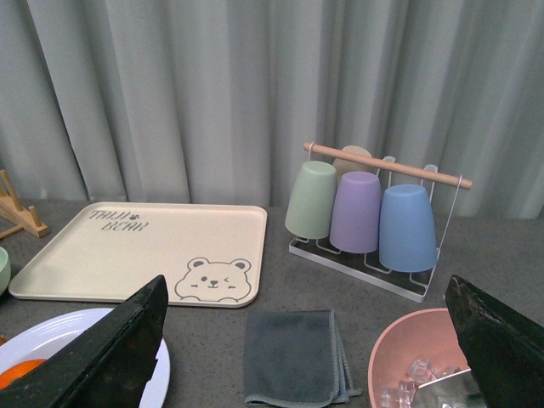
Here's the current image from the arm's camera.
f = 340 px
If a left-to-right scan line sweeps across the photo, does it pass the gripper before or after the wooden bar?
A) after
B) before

B

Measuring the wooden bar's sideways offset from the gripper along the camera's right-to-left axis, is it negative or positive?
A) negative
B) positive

A

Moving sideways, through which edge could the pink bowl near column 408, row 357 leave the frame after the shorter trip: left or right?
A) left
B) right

B

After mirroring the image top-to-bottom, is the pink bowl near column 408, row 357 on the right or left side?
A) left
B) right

B

